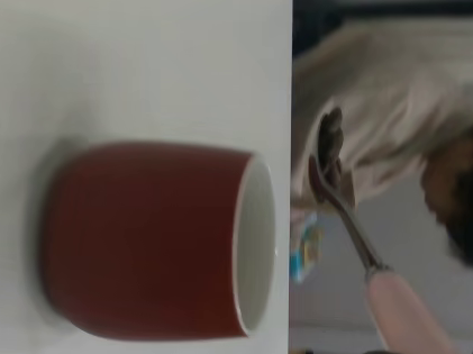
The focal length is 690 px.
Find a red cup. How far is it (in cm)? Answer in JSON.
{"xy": [138, 239], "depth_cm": 27.5}
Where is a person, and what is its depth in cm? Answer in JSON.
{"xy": [397, 115], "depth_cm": 120.5}
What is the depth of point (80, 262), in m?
0.29
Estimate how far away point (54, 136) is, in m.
0.31
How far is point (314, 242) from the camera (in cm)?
167.1
